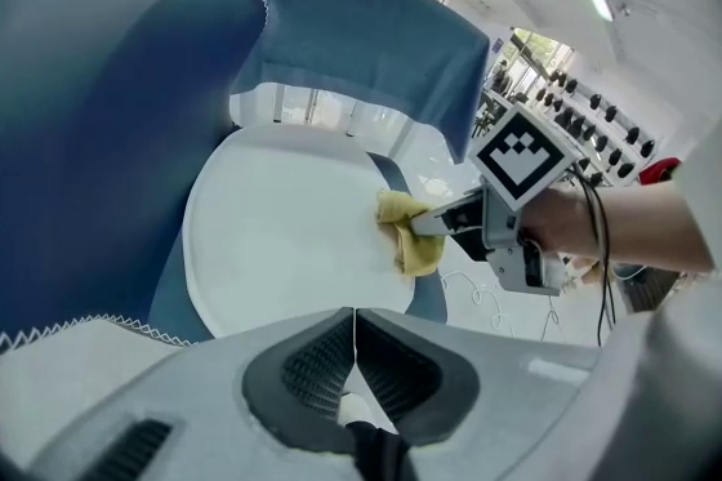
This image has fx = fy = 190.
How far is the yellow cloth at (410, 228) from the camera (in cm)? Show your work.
Actual span: about 12.6 cm
Endpoints: (393, 191), (432, 272)
Span in the image = sqrt((432 - 393)^2 + (272 - 191)^2) = 90 px
Distance from the camera = focal length * actual span / span in the image = 190 * 12.6 / 90 = 26.6 cm
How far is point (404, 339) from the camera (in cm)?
7.1
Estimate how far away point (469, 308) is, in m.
0.78
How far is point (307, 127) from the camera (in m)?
0.39
